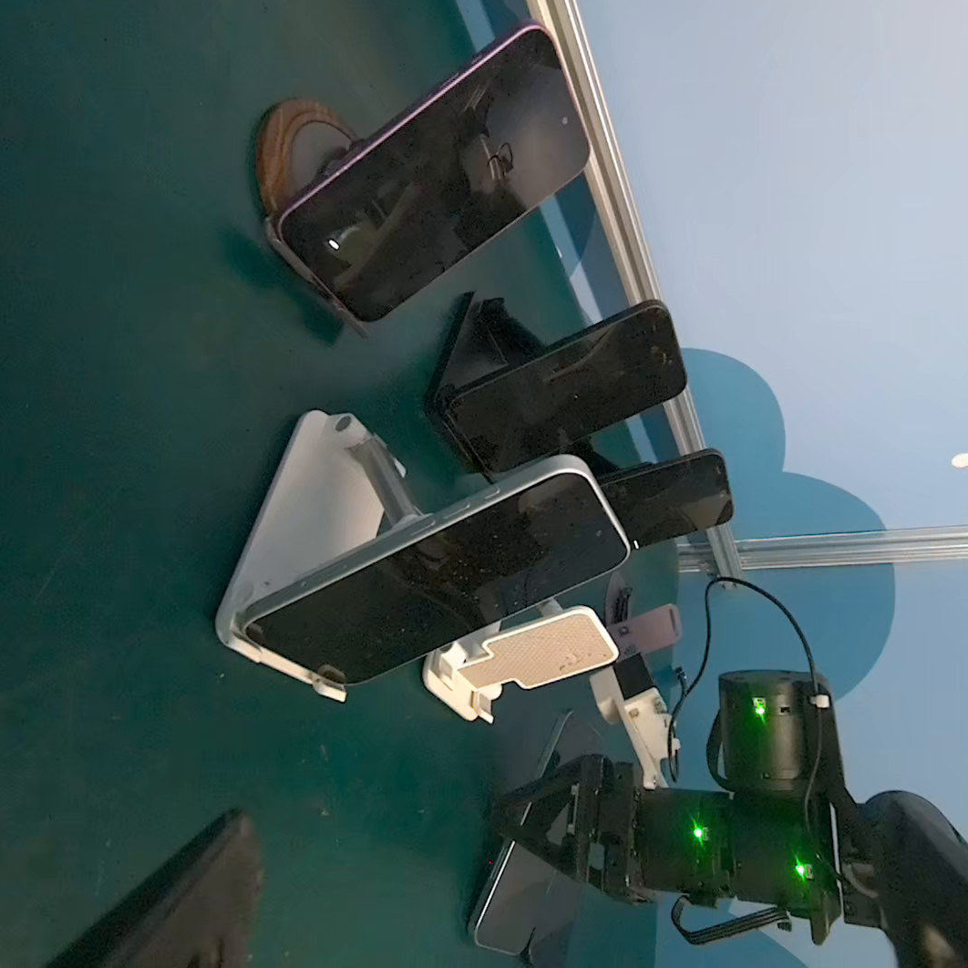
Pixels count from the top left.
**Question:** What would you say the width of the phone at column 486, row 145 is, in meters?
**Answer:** Maybe 0.065 meters.

